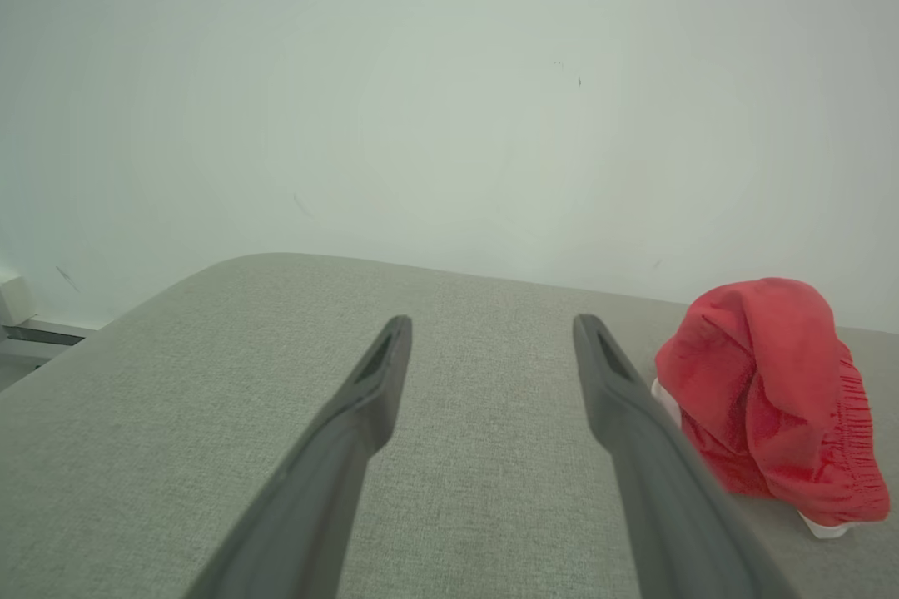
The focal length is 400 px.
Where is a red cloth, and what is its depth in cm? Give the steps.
Position in the image: (758, 375)
Edges: (718, 288), (826, 525)
Span in the image = √((826 − 718)² + (525 − 288)²) = 260 px
Real span ≈ 14.5 cm
Distance from the camera = focal length × real span / span in the image = 400 × 14.5 / 260 = 22.3 cm
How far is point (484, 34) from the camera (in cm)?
53.5
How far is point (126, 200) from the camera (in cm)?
64.7
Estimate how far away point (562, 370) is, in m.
0.330
